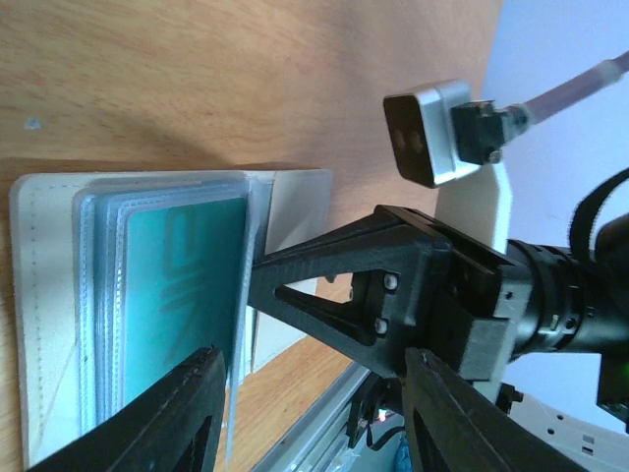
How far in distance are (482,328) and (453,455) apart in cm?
7.8

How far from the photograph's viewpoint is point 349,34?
0.675 feet

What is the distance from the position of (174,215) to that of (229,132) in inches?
1.70

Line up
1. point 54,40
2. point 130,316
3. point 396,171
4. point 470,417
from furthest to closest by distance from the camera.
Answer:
1. point 396,171
2. point 130,316
3. point 54,40
4. point 470,417

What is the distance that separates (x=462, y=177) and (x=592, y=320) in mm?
92

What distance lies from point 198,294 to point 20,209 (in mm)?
63

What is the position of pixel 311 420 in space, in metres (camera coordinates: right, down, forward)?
(0.000, 0.152, 0.311)

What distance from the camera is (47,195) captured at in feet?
0.309

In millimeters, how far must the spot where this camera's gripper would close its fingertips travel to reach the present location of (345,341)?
74

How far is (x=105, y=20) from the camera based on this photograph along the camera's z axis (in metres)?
0.097

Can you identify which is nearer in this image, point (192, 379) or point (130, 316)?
point (192, 379)

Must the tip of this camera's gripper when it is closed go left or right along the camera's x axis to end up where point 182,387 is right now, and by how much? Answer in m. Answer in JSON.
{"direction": "left", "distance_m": 0.026}

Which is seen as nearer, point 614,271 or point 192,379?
point 192,379

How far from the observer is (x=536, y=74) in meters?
0.594

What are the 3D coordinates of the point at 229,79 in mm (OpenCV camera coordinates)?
(-30, -56, 139)

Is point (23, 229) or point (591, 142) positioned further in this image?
point (591, 142)

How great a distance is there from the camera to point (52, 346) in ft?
0.343

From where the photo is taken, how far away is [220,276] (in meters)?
0.148

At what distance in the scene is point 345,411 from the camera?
384mm

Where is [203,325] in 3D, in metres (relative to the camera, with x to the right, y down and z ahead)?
(-0.041, 0.035, 0.147)

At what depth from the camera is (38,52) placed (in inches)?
3.42

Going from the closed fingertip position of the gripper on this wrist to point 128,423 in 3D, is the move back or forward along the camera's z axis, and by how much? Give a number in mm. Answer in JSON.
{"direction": "back", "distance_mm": 35}

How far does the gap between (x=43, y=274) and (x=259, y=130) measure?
9.6 centimetres

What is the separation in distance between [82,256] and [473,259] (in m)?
0.138

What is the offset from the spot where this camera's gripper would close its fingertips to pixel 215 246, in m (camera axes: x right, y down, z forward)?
(-0.036, -0.029, 0.046)

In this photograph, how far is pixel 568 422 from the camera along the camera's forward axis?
0.368 m

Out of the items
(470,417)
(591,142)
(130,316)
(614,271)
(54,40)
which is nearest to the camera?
(470,417)
